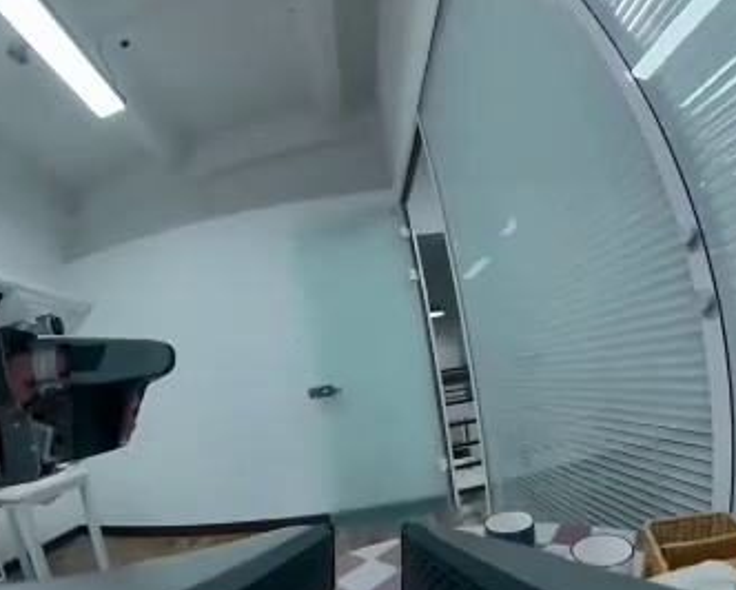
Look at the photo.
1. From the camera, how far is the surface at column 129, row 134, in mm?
Its depth is about 2564 mm.
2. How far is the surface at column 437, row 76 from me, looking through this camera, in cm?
136.5 cm from the camera.
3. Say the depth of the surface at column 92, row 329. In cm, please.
249.3 cm or so.
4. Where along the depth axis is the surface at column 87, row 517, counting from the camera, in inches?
Roughly 53.9 in from the viewpoint.
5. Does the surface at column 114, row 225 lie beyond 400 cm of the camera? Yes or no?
no
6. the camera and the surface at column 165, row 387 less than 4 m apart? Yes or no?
yes
